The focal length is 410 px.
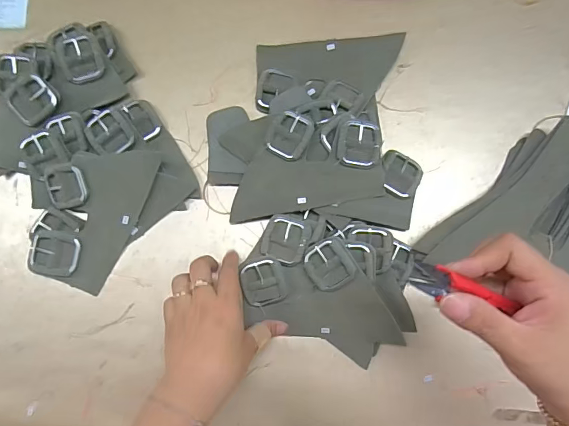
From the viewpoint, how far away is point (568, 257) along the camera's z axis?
0.383 meters

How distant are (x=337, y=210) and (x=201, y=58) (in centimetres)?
23.4

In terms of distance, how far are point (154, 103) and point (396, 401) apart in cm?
41.1

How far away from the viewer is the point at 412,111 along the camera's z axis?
1.486ft

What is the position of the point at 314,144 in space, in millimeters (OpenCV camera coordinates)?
(31, -69, 422)

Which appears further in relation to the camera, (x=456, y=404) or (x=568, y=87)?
(x=568, y=87)

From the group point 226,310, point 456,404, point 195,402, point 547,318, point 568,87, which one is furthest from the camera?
point 568,87

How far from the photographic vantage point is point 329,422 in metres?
0.409

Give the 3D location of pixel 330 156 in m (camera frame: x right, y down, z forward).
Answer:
(0.047, -0.056, 0.418)

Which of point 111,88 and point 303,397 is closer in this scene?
point 303,397

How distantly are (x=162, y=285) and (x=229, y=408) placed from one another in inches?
5.64

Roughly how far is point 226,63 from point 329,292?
0.278m

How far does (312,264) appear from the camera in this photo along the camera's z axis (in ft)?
1.328

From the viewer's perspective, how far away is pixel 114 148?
44.5 cm

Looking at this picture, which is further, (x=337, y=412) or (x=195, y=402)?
(x=337, y=412)

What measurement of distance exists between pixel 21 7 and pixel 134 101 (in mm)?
177

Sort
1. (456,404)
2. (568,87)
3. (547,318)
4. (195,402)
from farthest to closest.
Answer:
(568,87), (456,404), (195,402), (547,318)

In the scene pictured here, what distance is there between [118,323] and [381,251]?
0.922ft

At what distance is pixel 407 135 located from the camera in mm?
449

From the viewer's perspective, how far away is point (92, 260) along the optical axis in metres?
0.440

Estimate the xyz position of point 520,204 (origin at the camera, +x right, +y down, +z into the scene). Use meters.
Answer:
(0.232, -0.008, 0.394)

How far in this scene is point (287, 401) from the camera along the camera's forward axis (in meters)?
0.414

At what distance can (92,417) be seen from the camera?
1.358 feet
